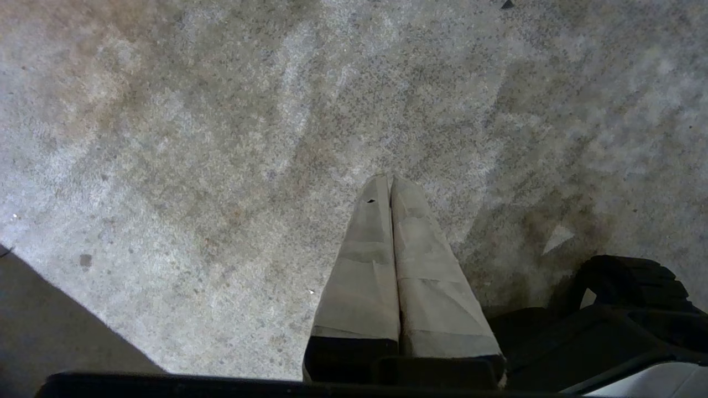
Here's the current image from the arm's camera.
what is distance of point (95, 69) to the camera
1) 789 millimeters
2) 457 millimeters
2
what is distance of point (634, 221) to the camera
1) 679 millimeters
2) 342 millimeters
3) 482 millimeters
3
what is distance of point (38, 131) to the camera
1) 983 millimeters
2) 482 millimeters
2
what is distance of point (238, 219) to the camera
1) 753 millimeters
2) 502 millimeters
2
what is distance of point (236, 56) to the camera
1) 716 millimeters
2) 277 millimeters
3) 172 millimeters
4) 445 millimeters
4
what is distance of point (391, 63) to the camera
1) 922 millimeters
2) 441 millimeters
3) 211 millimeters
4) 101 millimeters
2
